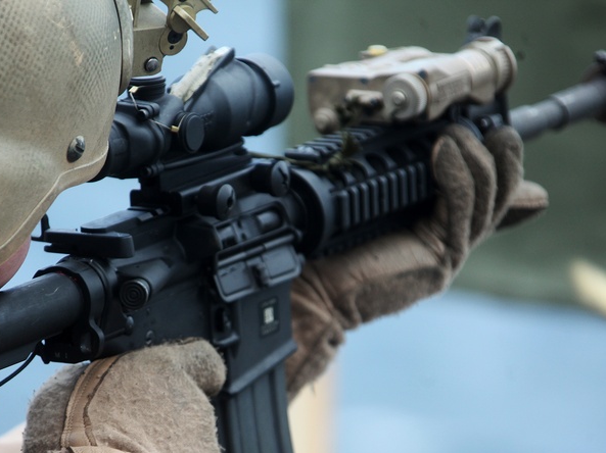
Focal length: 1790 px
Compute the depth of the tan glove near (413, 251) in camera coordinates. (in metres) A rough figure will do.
Around 1.28 m

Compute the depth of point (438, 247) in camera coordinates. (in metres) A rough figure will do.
Around 1.29 m

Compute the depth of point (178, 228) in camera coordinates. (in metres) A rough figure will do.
Around 1.08 m

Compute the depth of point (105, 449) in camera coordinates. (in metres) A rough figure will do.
Around 0.97 m

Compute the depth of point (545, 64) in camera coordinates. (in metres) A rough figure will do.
Around 1.64 m

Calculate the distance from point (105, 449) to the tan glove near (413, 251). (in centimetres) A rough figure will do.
Around 39 cm

